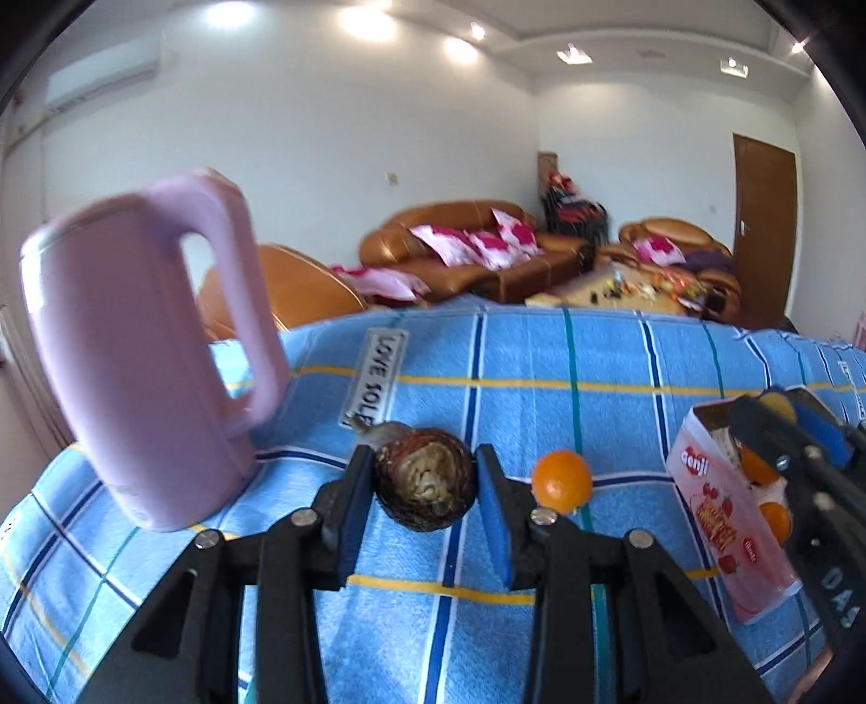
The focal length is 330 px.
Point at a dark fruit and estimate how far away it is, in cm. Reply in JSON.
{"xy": [425, 473], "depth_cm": 10.4}
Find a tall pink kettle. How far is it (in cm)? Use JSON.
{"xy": [155, 399], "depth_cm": 14.6}
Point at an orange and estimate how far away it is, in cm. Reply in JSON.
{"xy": [561, 475], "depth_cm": 16.7}
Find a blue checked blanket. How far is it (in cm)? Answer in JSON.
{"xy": [425, 624], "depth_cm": 12.1}
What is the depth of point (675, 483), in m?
0.171
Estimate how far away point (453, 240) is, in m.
2.065
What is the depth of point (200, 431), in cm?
17.6
